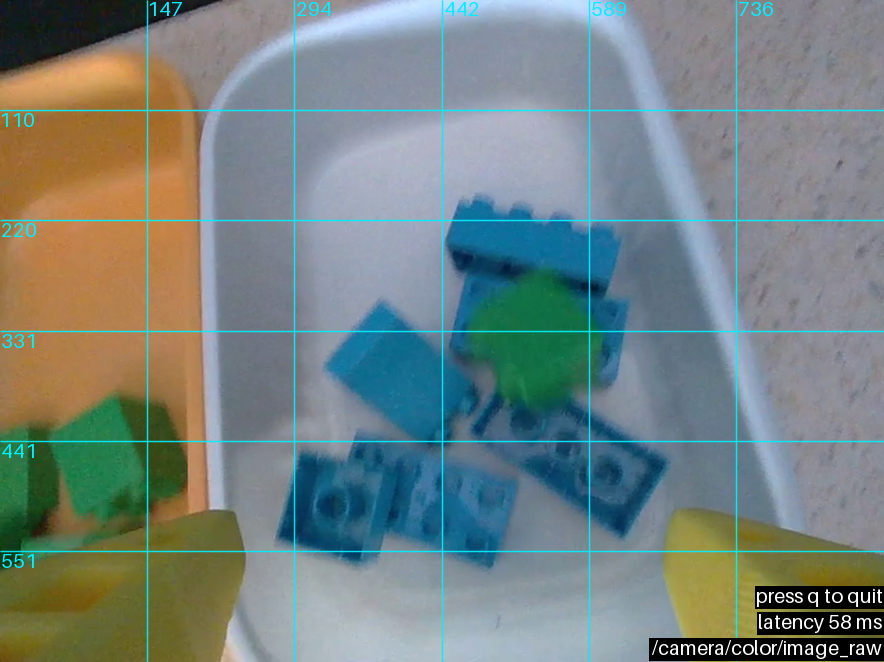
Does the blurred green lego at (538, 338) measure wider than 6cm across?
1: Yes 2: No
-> 2: No
